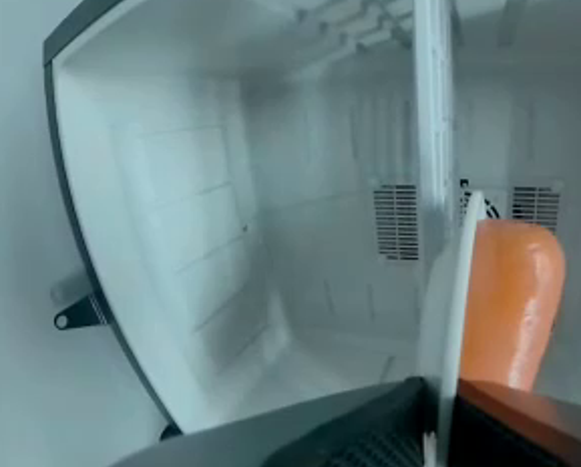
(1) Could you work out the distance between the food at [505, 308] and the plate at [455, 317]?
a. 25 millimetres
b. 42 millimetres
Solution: a.
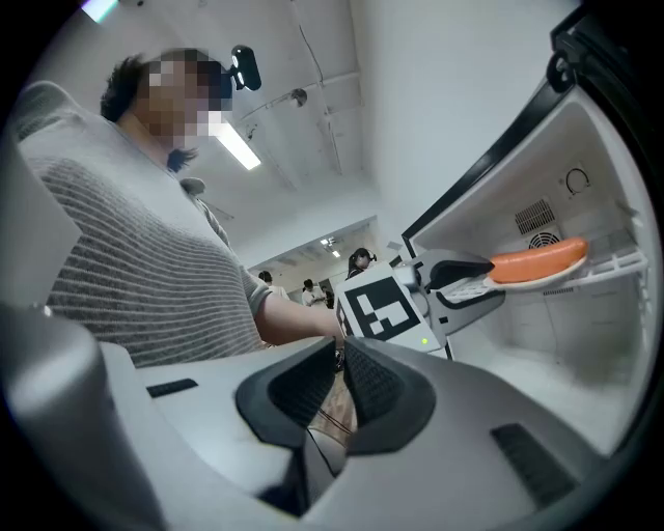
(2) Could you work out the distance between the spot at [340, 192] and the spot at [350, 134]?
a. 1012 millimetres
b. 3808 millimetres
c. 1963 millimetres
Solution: a.
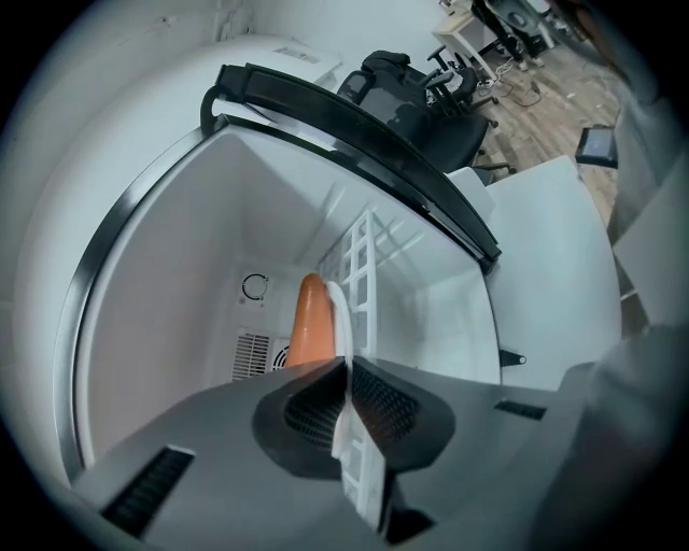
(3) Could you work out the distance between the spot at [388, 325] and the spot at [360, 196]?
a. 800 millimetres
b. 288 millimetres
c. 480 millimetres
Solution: b.
